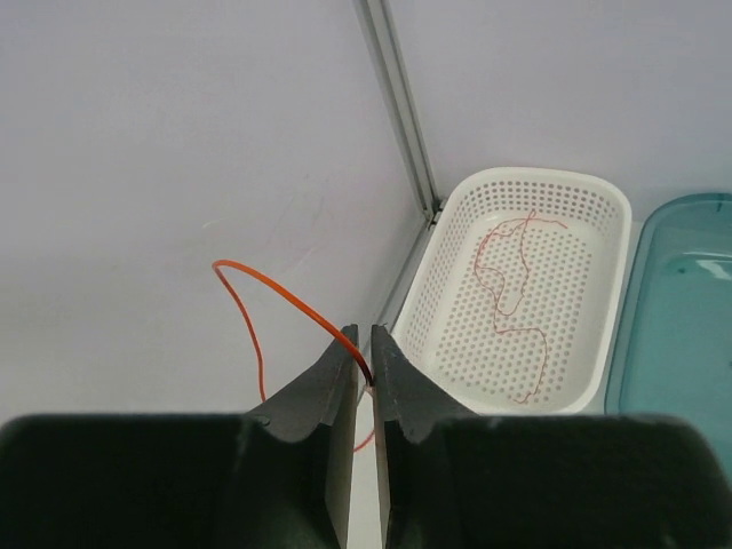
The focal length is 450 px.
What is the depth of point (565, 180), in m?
0.61
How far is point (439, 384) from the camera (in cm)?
60.3
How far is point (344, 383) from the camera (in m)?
0.09
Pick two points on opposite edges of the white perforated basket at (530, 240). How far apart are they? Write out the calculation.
Actual size ≈ 24.4 cm
Edges: (419, 270), (616, 311)
Size in pixels = √((616 − 419)² + (311 − 270)²) = 201 px
